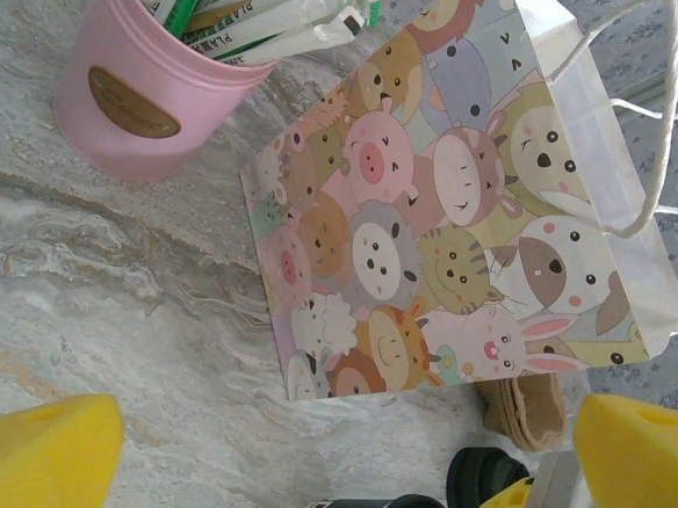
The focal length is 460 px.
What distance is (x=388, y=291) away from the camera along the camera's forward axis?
11.62 inches

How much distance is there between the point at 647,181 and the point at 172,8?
0.85 m

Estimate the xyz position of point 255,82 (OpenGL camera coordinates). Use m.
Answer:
(-0.050, 0.103, -0.272)

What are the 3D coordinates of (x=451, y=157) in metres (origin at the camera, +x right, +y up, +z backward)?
(0.063, 0.054, -0.254)

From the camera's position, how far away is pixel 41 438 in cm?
7.2

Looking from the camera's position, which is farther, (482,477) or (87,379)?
(482,477)

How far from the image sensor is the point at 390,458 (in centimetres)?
43.7

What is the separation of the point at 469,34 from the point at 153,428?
31.5 cm

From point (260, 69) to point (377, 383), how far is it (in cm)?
21.1

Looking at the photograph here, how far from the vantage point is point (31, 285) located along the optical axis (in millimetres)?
289

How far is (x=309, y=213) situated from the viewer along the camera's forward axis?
1.136 ft

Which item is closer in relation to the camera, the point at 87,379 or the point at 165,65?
the point at 165,65

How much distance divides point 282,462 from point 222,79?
288 mm

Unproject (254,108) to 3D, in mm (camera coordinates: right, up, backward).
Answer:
(-83, 144, -449)

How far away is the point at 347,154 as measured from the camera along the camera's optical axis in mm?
311

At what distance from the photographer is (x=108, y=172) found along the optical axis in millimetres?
337

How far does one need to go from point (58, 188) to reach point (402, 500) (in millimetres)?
313

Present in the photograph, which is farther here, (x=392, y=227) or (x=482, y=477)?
(x=482, y=477)

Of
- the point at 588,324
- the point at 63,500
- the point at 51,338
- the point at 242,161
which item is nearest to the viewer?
the point at 63,500

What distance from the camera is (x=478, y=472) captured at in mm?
463

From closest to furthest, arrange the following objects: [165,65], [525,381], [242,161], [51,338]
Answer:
[165,65] → [51,338] → [242,161] → [525,381]

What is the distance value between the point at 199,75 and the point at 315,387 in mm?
238

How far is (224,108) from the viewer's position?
0.937 ft
